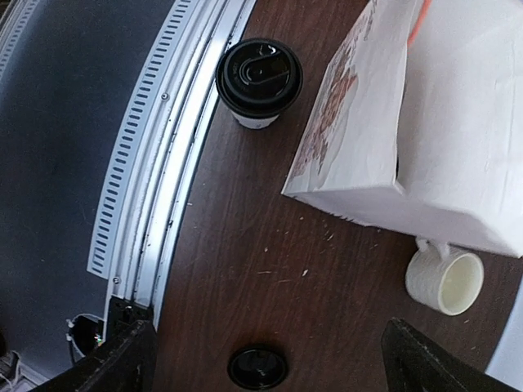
For alignment with the black-lidded cup, what lateral step should the arm take? A rough figure will do.
9 millimeters left

How deep is the black-lidded cup relative to the fingertips, in the gripper's pointing direction? A rough figure will do.
About 213 millimeters

